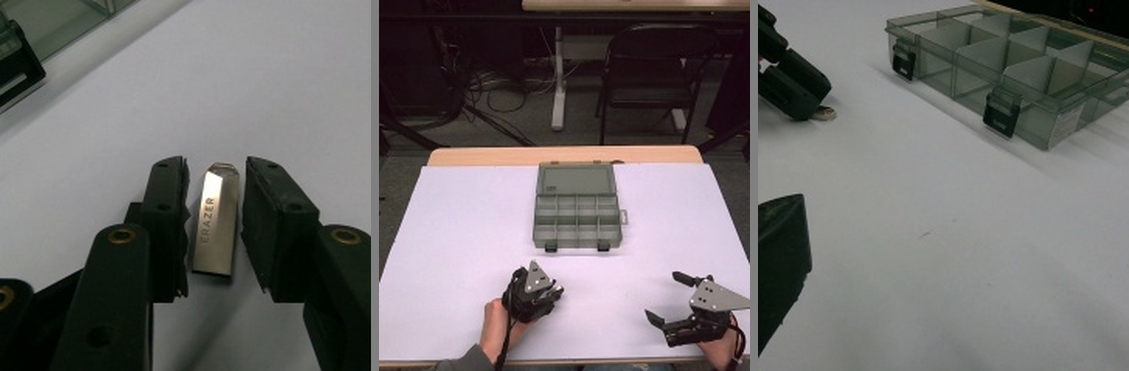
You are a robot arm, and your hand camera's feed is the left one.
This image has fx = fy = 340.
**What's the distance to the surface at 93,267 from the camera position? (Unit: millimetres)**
About 61 mm.

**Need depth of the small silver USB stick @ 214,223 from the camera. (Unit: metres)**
About 0.101 m.

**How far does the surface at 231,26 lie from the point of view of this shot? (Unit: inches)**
About 6.2 in.

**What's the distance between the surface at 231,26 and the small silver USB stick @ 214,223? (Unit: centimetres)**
About 10.4 cm.

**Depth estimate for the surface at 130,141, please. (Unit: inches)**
About 5.0 in.

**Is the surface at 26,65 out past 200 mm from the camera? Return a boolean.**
False

